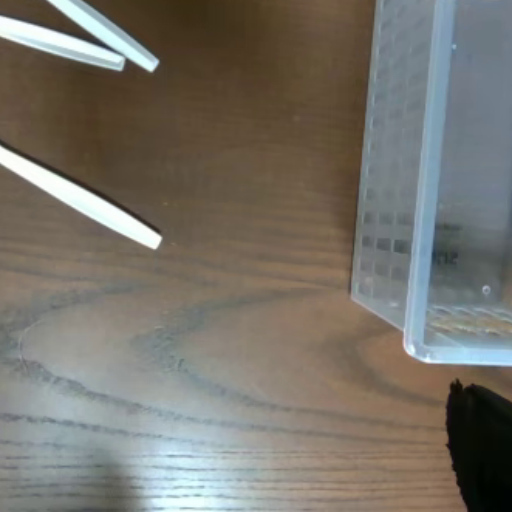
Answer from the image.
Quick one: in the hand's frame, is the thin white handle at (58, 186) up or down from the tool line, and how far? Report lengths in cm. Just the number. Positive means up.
-2.4

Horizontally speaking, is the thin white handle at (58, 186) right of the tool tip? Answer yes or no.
no

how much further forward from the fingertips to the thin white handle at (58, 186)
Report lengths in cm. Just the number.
18.3

